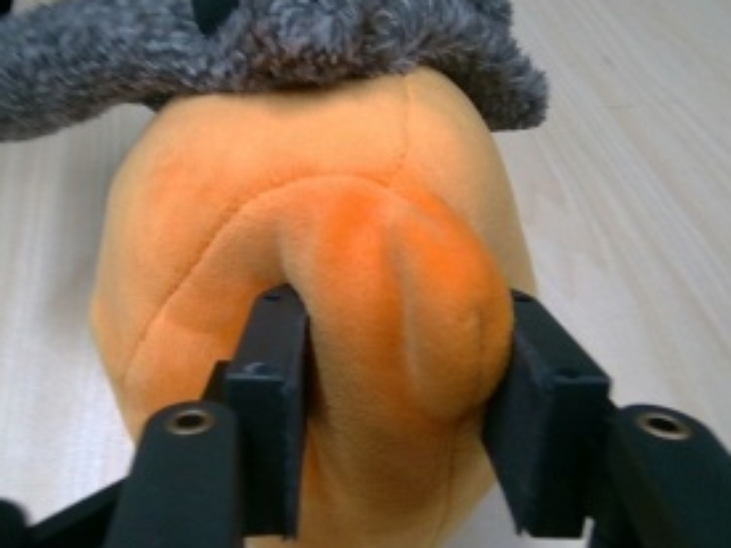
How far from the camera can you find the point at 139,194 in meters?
0.096

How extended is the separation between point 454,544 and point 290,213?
5.07 inches

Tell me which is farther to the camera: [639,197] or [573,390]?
[639,197]

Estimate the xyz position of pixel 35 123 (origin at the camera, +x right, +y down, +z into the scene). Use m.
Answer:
(-0.089, -0.041, 0.150)

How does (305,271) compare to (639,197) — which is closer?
(305,271)

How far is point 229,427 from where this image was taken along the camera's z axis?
0.208 feet

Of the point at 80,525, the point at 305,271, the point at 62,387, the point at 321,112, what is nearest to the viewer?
the point at 80,525

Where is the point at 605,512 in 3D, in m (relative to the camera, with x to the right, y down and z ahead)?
(0.029, 0.029, 0.070)

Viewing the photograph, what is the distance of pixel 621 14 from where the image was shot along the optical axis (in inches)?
15.81

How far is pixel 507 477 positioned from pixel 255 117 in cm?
8.0

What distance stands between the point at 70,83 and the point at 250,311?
8.7 centimetres

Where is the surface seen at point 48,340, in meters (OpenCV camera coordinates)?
(-0.111, 0.023, 0.194)

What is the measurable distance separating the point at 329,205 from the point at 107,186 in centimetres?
19.2

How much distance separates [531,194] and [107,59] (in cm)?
20.0

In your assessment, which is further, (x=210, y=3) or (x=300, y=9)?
(x=210, y=3)

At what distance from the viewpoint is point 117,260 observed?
9.7cm

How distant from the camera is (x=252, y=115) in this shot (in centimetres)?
11.5

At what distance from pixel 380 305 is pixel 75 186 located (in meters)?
0.209

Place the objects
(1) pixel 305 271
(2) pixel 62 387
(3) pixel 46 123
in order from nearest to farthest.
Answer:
(1) pixel 305 271 < (3) pixel 46 123 < (2) pixel 62 387

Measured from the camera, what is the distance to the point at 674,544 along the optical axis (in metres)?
0.053

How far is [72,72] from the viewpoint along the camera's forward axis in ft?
0.441

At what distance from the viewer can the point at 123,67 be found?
0.418 feet

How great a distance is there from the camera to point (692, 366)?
0.224 meters
